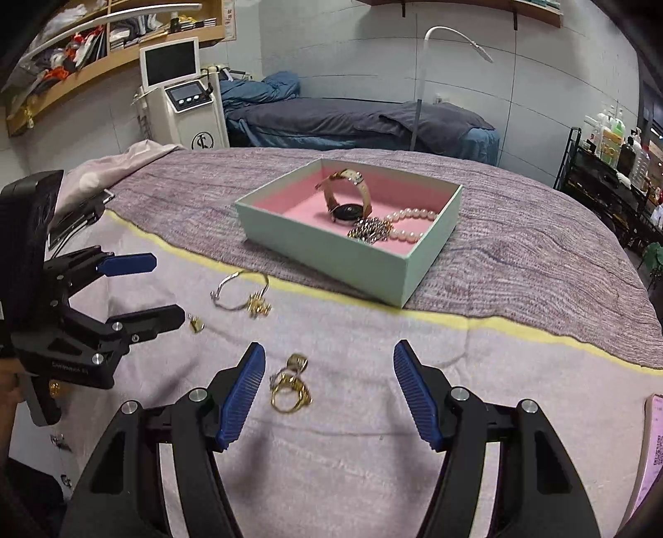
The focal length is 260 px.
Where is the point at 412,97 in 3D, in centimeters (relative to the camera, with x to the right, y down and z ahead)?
(50.1, -111.2, 120.9)

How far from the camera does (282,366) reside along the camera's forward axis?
0.518 feet

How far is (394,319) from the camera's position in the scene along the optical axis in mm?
175

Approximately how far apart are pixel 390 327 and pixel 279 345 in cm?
7.8

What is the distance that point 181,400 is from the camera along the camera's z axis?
0.067 meters

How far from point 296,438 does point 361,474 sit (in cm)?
4.1

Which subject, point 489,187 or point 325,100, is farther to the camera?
point 325,100

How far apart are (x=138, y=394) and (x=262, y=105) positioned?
1888 mm

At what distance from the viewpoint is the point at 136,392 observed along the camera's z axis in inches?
5.48

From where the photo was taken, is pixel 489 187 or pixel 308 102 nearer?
pixel 489 187

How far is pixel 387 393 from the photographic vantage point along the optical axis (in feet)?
0.444

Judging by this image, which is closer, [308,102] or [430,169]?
[430,169]

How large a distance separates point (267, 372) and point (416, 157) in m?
0.445

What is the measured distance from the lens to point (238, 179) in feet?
1.405

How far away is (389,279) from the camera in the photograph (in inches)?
6.76

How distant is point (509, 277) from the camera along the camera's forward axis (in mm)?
189

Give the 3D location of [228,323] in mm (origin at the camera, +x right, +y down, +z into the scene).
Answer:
(-82, 35, 191)

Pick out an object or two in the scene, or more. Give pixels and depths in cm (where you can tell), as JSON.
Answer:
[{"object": "treatment bed", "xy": [352, 120], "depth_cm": 84.1}, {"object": "silver chain", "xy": [371, 230]}, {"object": "watch", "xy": [348, 199], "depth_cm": 32.4}, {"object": "small pendant", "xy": [196, 324], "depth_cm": 19.1}, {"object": "machine", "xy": [187, 104], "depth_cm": 85.5}, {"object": "pink card", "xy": [653, 455]}]
